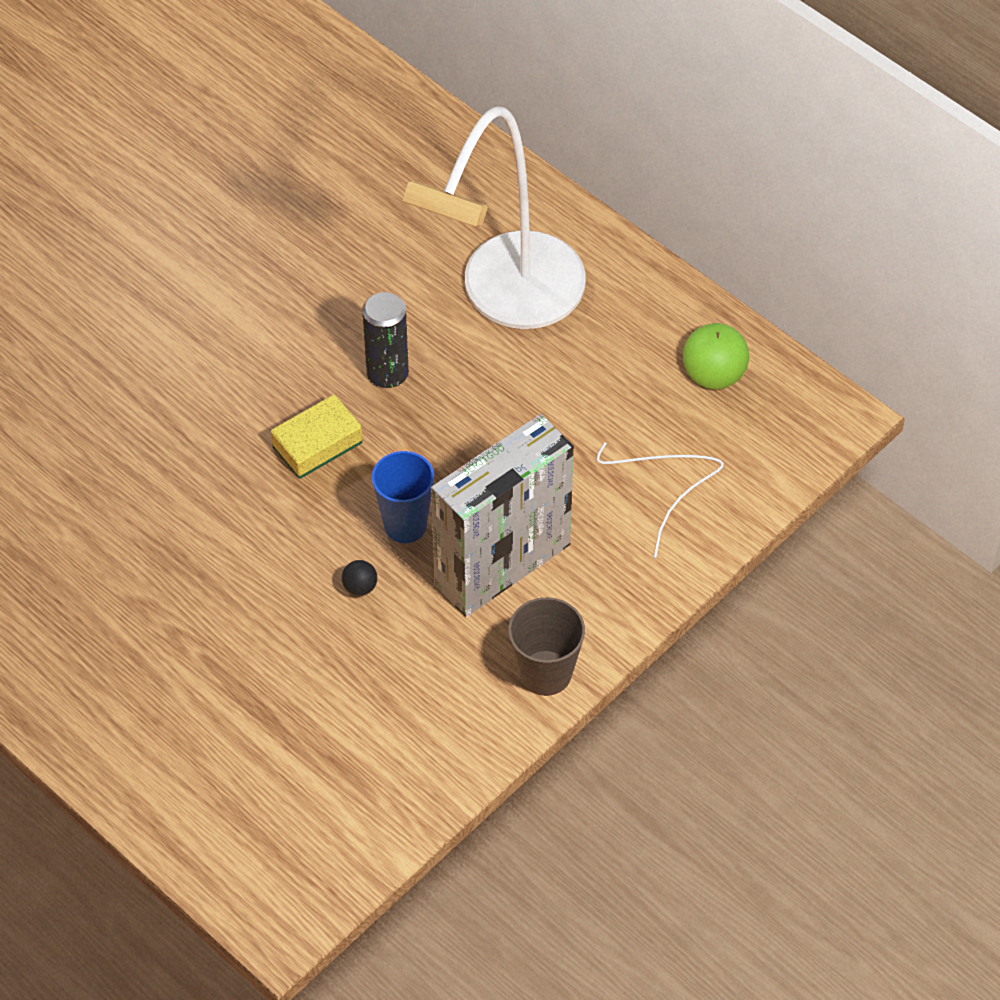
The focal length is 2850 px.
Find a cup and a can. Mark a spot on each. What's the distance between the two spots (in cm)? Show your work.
Cup: at (403, 494), depth ≈ 342.1 cm
Can: at (385, 339), depth ≈ 346.0 cm
Difference in the image plane ≈ 19.0 cm
Depth difference = 346.0 - 342.1 = 3.9 cm
Total distance = √(difference in the image plane² + depth difference²) = √(19.0² + 3.9²) = 19.4 cm
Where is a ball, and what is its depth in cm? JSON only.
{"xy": [359, 577], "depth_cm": 334.2}
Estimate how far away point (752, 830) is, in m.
3.985
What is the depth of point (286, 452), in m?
3.456
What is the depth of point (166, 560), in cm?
340.3
